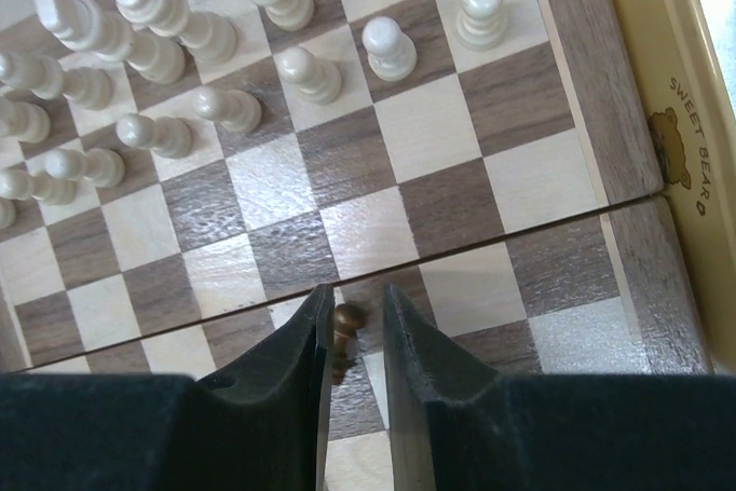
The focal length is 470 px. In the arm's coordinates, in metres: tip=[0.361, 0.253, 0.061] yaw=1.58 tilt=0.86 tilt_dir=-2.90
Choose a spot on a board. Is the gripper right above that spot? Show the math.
Board: at (450, 158)
Going straight down, the gripper lands at: (374, 283)
Error right in the picture ≈ 0.026 m
Error up in the picture ≈ 0.045 m
Picture right, in the arm's axes = (cos(yaw), sin(yaw)) = (cos(1.58), sin(1.58)) = (-0.009, 1.000)
Picture up, in the arm's axes = (-sin(yaw), cos(yaw)) = (-1.000, -0.009)
Move = error right * picture right + error up * picture up = 0.026 * (-0.009, 1.000) + 0.045 * (-1.000, -0.009) = (-0.045, 0.026) m
New position = tip + move = (0.361, 0.253) + (-0.045, 0.026) = (0.316, 0.279) m
Distance to move = sqrt((-0.045)^2 + 0.026^2) = 0.052 m
Lined up (within 0.02 m)? 0.052 >= 0.02, so no
